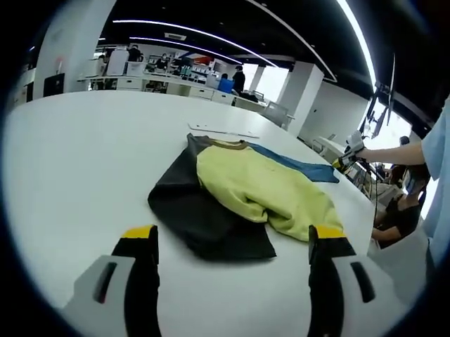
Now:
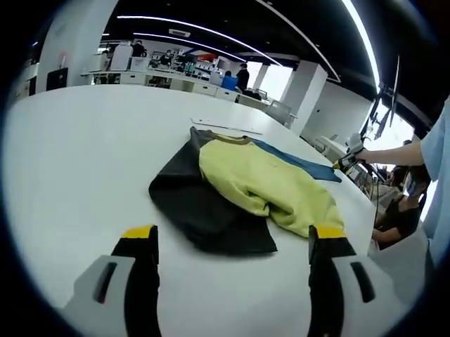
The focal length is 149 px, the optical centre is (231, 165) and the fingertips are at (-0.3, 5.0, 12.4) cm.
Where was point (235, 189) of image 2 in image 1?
[233, 197]
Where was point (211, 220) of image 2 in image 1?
[210, 229]
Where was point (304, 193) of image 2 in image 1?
[302, 195]
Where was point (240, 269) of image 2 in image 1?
[239, 275]
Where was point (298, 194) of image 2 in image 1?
[296, 196]
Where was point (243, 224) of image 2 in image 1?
[242, 232]
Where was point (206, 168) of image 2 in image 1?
[204, 176]
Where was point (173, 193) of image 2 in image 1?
[172, 202]
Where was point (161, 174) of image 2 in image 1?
[159, 184]
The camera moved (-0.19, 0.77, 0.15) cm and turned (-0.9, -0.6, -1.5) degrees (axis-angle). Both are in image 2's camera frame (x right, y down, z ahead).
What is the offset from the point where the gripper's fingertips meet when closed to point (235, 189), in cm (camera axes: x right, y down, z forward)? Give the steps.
Same point in image 1: (233, 197)
Lens distortion: small
With the camera's turn undone = (233, 197) rotated by (0.9, 0.6, 1.5) degrees = (234, 195)
Parallax in y = 195 - 189 = 6 px, too small to triangulate
Depth ~ 20.3 cm
Right of the camera = (x - centre x) * depth / focal length = (235 - 231) * 20.3 / 149 = 0.5 cm
Down from the camera = (y - centre y) * depth / focal length = (189 - 165) * 20.3 / 149 = 3.3 cm
From the fingertips = (right, down, depth) - fingertips = (0.5, 3.3, 20.3) - (-0.3, 5.0, 12.4) = (0.8, -1.7, 7.9) cm
Is that point where the fingertips would close? no
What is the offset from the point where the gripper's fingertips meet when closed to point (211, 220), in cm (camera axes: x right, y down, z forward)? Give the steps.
Same point in image 1: (210, 229)
Lens distortion: small
With the camera's turn undone = (210, 229) rotated by (0.9, 0.6, 1.5) degrees = (210, 226)
Parallax in y = 226 - 220 = 6 px, too small to triangulate
Depth ~ 17.1 cm
Right of the camera ~ -2.5 cm
Down from the camera ~ 6.8 cm
From the fingertips = (right, down, depth) - fingertips = (-2.5, 6.8, 17.1) - (-0.3, 5.0, 12.4) = (-2.2, 1.8, 4.7) cm
Is that point where the fingertips would close? no
